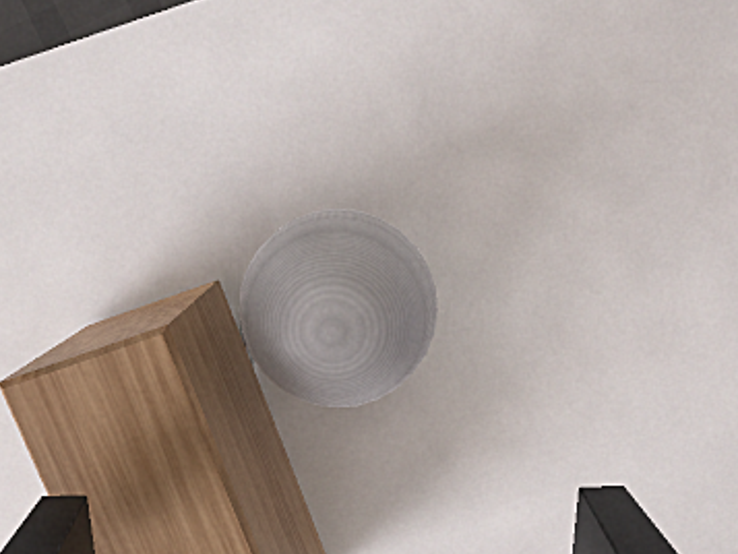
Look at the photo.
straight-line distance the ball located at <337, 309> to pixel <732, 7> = 105 millimetres.
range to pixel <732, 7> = 160 millimetres.
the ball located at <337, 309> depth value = 131 millimetres.
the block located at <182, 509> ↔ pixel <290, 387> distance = 29 millimetres.
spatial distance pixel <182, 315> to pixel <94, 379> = 19 millimetres.
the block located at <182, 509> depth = 133 millimetres.
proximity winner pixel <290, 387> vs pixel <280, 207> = Pixel <290, 387>.
